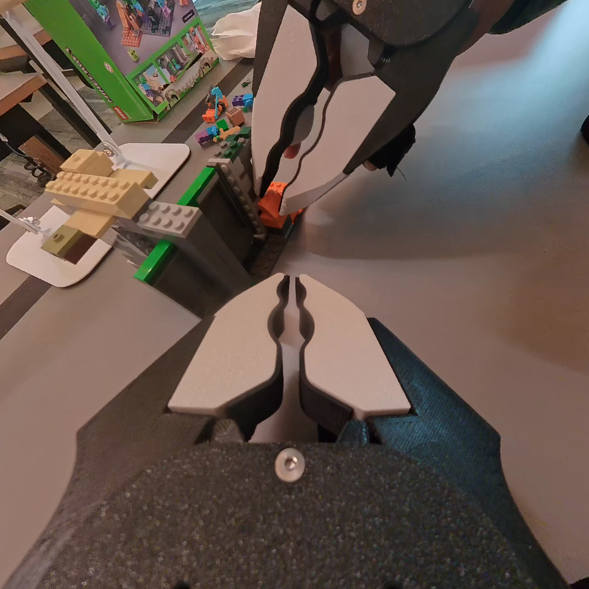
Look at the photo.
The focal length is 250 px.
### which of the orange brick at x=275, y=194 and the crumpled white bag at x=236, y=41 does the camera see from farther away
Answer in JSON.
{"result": "crumpled white bag"}

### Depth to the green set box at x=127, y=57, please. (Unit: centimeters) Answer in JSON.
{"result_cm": 34.1}

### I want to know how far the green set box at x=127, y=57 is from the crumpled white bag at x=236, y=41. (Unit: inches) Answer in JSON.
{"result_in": 7.1}

